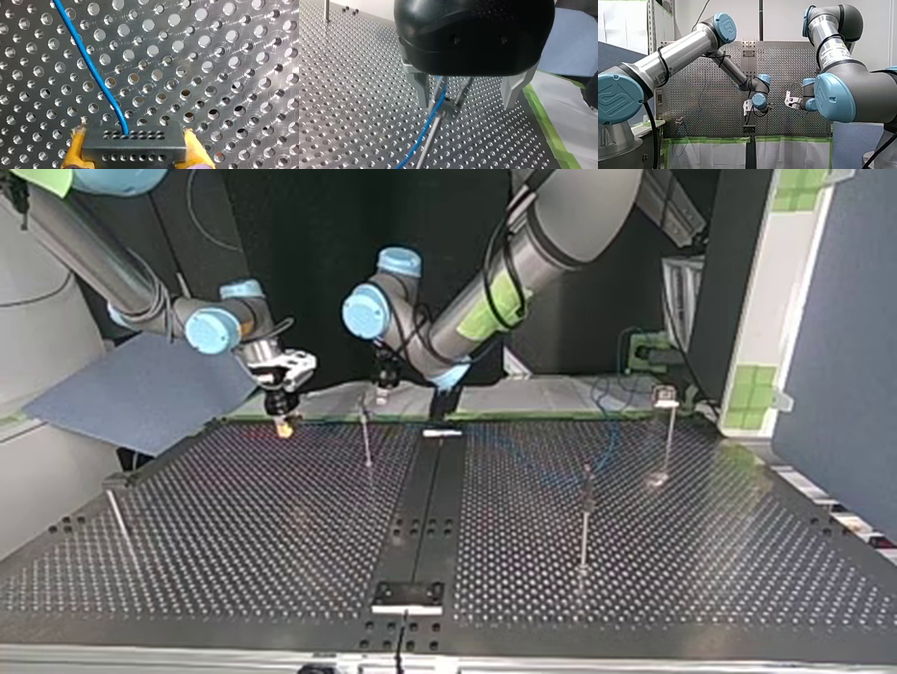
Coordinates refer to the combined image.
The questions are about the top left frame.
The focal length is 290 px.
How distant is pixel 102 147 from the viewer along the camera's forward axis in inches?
4.26

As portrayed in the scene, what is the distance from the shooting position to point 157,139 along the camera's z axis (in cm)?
11.3

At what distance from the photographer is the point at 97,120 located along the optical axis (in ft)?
0.828

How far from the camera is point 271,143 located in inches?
9.67

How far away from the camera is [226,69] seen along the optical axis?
0.764 ft

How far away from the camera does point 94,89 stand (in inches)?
9.66

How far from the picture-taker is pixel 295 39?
0.224 metres

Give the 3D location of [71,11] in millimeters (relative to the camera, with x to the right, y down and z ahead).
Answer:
(-62, -58, 231)

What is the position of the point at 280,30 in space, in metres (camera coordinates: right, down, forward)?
(0.096, -0.039, 0.223)

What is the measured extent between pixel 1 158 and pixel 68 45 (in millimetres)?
135

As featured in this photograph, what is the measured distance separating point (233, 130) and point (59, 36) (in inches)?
6.41

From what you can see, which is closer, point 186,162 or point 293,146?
point 186,162

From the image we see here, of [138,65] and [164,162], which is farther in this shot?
[138,65]

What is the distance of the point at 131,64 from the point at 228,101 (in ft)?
0.277

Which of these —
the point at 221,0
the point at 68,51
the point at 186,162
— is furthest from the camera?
the point at 68,51

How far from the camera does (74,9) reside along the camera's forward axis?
0.229 meters

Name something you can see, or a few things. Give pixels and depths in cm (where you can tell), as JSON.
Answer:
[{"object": "perforated table", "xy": [255, 50], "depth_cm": 22.8}, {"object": "black connector", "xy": [134, 148], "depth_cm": 10.8}, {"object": "blue cable", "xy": [83, 50]}]

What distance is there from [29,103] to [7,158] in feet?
0.221
